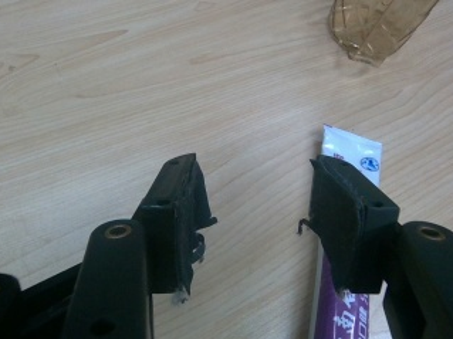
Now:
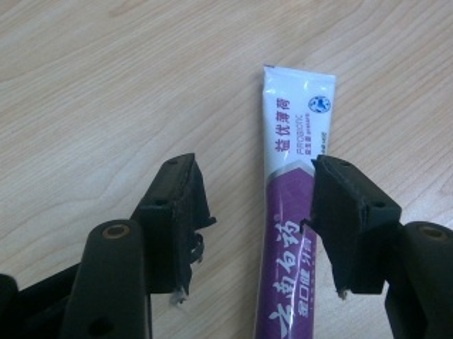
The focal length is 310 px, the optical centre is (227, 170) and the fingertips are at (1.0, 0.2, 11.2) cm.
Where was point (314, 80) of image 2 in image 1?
[364, 143]
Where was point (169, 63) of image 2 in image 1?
[238, 108]
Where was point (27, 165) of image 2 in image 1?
[94, 173]
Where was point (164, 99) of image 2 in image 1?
[230, 138]
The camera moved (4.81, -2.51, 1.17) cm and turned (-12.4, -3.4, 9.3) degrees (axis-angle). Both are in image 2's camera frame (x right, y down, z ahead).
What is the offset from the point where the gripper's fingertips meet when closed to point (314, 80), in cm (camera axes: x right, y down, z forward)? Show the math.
Same point in image 1: (364, 143)
Lens distortion: small
Corrected for the turn = (364, 143) rotated by (12.4, 3.4, -9.3) degrees = (382, 46)
Shift in x = 382 - 314 = 68 px
Pixels from centre = 382 - 227 = 155 px
Depth = (focal length × move right - pixels from centre × move ahead) / shift = (310 × 4.81 - 155 × 1.17) / 68 = (1491.1 - 181.35) / 68 = 1309.75 / 68 = 19.3 cm
Right of the camera = (x - centre x) × depth / focal length = (314 - 227) × 19.3 / 310 = 5.4 cm
Down from the camera = (y - centre y) × depth / focal length = (80 - 170) × 19.3 / 310 = -5.6 cm
Offset = (right, down, depth) - fingertips = (5.4, -5.6, 19.3) - (1.0, 0.2, 11.2) = (4.4, -5.8, 8.1) cm
If I closed now, would that point be between the fingertips? no
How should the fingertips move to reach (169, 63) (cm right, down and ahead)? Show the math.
Same point in image 1: (238, 108)
Lens distortion: small
Corrected for the turn = (238, 108) rotated by (12.4, 3.4, -9.3) degrees = (241, 31)
Shift in x = 241 - 169 = 72 px
Pixels from centre = 241 - 227 = 14 px
Depth = (focal length × move right - pixels from centre × move ahead) / shift = (310 × 4.81 - 14 × 1.17) / 72 = (1491.1 - 16.38) / 72 = 1474.72 / 72 = 20.5 cm
Right of the camera = (x - centre x) × depth / focal length = (169 - 227) × 20.5 / 310 = -3.8 cm
Down from the camera = (y - centre y) × depth / focal length = (63 - 170) × 20.5 / 310 = -7.1 cm
Offset = (right, down, depth) - fingertips = (-3.8, -7.1, 20.5) - (1.0, 0.2, 11.2) = (-4.8, -7.3, 9.3) cm
If I closed now, would that point be between the fingertips? no
